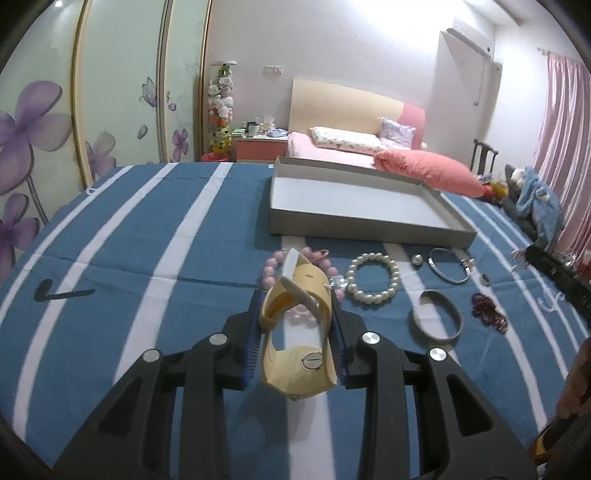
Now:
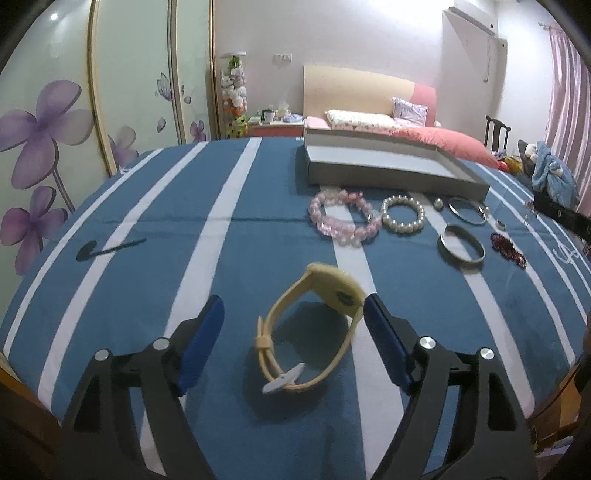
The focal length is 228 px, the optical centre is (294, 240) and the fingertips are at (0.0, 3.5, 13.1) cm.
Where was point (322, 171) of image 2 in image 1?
[285, 220]
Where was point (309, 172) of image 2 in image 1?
[270, 221]
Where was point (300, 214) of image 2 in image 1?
[252, 277]
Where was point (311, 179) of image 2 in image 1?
[272, 228]
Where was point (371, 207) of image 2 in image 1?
[335, 271]
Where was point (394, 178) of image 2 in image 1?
[368, 229]
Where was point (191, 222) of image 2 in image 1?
[137, 275]
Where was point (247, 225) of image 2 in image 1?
[193, 287]
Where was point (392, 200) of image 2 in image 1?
[362, 258]
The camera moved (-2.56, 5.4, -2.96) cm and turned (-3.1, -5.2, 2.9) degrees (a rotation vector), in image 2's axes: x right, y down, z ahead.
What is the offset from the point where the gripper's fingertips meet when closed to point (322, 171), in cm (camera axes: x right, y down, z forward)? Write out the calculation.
In image 1: (285, 220)
Lens distortion: too large to triangulate
Estimated depth ≈ 28.5 cm
Right of the camera ≈ 3.6 cm
Down from the camera ≈ -9.0 cm
Offset = (right, down, depth) - fingertips = (3.6, -9.0, 28.5) - (0.0, 3.5, 13.1) = (3.6, -12.5, 15.4) cm
Between the fingers? no
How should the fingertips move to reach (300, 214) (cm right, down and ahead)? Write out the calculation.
In image 1: (252, 277)
Lens distortion: small
With the camera's turn undone = (252, 277) rotated by (3.1, 5.2, -2.9) degrees = (275, 266)
Disparity in y = 266 - 214 = 52 px
Pixels from centre = 266 - 240 = 26 px
Depth = (focal length * move down - pixels from centre * move ahead) / disparity = (228 * 5.4 - 26 * (-2.96)) / 52 = (1231.2 - (-76.96)) / 52 = 1308.16 / 52 = 25.2 cm
Right of the camera = (x - centre x) * depth / focal length = (300 - 294) * 25.2 / 228 = 0.7 cm
Down from the camera = (y - centre y) * depth / focal length = (214 - 240) * 25.2 / 228 = -2.9 cm
Offset = (right, down, depth) - fingertips = (0.7, -2.9, 25.2) - (0.0, 3.5, 13.1) = (0.7, -6.4, 12.1) cm
Between the fingers? no
